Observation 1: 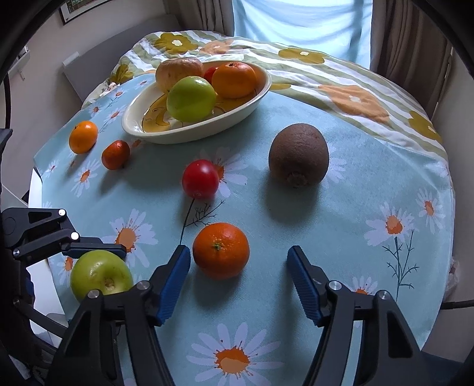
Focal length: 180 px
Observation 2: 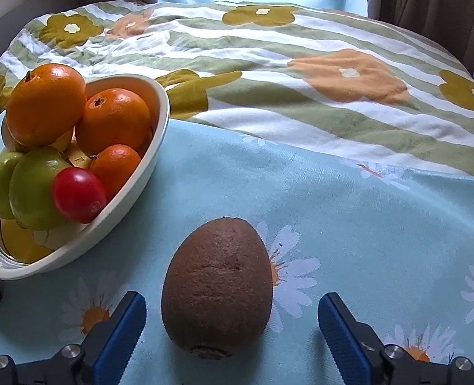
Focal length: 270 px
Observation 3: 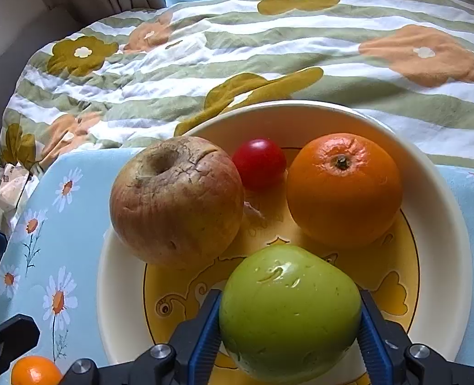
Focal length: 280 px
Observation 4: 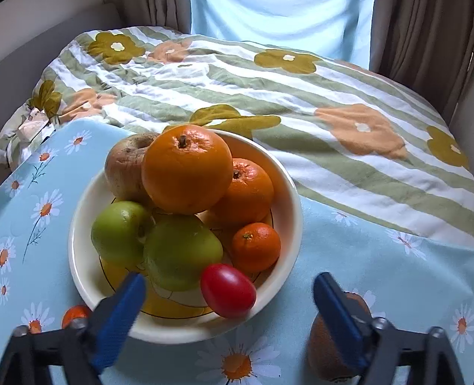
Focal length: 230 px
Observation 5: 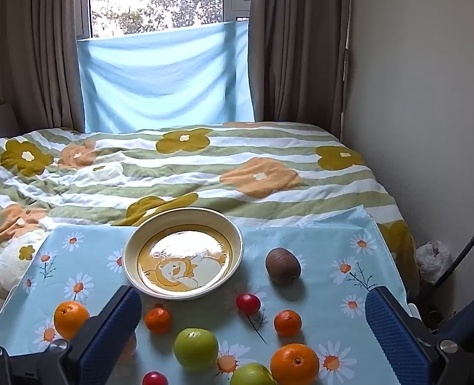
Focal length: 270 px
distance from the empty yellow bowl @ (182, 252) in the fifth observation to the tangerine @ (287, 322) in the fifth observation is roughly 215 mm
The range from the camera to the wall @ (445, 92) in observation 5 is 645 mm.
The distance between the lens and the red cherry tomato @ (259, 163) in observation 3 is 160 mm.
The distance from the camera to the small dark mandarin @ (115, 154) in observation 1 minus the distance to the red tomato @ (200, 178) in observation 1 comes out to 32 mm.
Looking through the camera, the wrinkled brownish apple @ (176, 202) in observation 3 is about 115 mm away.
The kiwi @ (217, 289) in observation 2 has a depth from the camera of 98 mm.
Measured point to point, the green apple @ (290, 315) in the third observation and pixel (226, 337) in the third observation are 28 mm apart.
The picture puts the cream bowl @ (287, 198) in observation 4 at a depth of 182 mm.
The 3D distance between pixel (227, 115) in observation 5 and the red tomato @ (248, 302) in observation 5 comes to 1499 mm.
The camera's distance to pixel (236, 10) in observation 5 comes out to 1329 mm.
